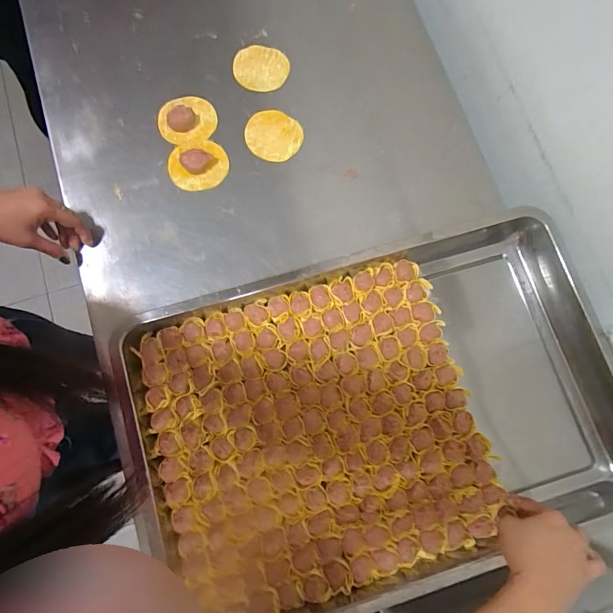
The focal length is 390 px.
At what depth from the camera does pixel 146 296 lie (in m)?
0.525

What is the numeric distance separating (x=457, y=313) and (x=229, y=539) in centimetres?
76.4

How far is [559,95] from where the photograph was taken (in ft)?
1.647

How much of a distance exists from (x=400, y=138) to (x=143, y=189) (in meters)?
0.387

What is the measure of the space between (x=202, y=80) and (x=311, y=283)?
0.366 meters

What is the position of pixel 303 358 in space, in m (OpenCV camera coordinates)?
(-0.004, 0.066, 0.493)

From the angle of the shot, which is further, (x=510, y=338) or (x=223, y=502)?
(x=510, y=338)

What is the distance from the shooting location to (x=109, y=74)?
589 mm

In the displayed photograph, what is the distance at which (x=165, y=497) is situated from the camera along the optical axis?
450 millimetres

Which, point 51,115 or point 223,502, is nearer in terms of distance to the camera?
point 223,502

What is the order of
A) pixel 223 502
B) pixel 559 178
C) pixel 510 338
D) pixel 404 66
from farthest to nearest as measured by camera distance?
pixel 510 338
pixel 404 66
pixel 559 178
pixel 223 502

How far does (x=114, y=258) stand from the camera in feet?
1.751

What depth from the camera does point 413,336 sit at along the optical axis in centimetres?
50.7

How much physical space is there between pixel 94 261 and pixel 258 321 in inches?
9.70

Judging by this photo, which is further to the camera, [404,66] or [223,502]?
[404,66]

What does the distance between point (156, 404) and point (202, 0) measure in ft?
2.135

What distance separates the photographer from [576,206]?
53.0 centimetres

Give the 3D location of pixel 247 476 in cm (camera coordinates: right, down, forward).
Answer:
(-7.0, 20.2, 46.6)

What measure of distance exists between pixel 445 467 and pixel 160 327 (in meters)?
0.391

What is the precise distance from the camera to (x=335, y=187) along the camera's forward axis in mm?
578

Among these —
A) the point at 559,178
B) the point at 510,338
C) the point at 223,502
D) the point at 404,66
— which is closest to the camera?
the point at 223,502

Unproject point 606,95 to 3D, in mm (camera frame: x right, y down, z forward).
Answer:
(331, -233, 449)

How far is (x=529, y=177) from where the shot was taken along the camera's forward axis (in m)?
0.576
